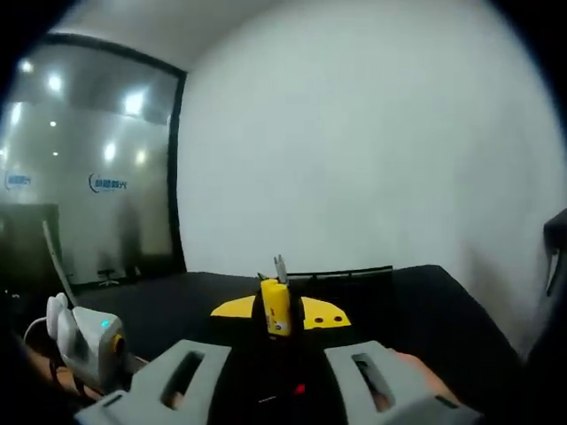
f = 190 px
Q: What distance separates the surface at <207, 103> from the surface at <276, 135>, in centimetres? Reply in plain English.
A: The surface at <276, 135> lies at a distance from the surface at <207, 103> of about 58.2 centimetres.
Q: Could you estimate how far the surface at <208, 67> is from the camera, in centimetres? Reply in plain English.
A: From where the picture was taken, the surface at <208, 67> is about 93.1 centimetres away.
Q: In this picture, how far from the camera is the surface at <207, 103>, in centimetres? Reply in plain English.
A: The surface at <207, 103> appears at a camera distance of 90.2 centimetres.
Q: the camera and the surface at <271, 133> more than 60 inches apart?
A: no
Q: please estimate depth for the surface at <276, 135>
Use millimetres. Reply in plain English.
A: Relative to the camera, the surface at <276, 135> sits at a depth of 684 millimetres.
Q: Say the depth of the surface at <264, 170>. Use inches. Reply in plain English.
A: The camera sees the surface at <264, 170> at a depth of 28.1 inches.
